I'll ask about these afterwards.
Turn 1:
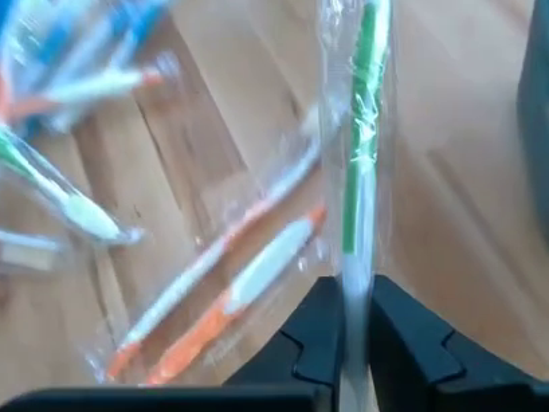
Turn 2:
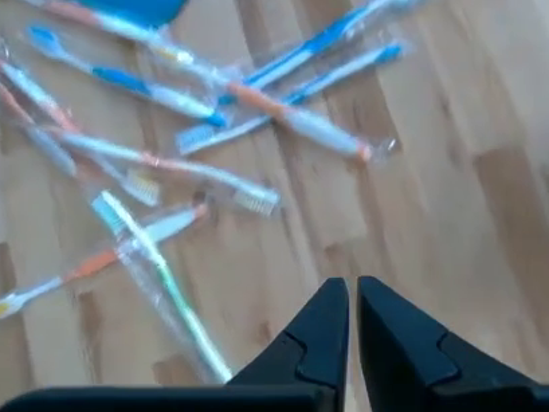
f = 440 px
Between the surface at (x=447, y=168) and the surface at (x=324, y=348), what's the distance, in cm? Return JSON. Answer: {"value_cm": 27.3}
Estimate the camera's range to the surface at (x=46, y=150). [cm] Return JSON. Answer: {"value_cm": 35.4}
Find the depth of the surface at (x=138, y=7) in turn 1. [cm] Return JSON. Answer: {"value_cm": 30.8}
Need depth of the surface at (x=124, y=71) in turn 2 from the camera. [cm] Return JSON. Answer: {"value_cm": 36.0}
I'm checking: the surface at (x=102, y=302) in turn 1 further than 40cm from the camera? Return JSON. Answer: {"value": false}
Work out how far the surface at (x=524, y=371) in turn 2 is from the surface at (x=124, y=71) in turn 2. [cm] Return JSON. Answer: {"value_cm": 37.0}
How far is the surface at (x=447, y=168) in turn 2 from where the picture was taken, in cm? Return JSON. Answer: {"value_cm": 30.7}
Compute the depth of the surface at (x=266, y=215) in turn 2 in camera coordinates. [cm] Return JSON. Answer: {"value_cm": 32.2}
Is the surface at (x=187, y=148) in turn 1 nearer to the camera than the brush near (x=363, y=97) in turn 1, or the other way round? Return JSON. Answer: {"value": "brush near (x=363, y=97) in turn 1"}
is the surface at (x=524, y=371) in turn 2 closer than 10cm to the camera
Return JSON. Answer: {"value": false}
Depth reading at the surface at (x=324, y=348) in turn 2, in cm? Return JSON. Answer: {"value_cm": 6.7}
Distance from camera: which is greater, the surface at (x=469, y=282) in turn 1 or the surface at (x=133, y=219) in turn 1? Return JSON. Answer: {"value": "surface at (x=133, y=219) in turn 1"}
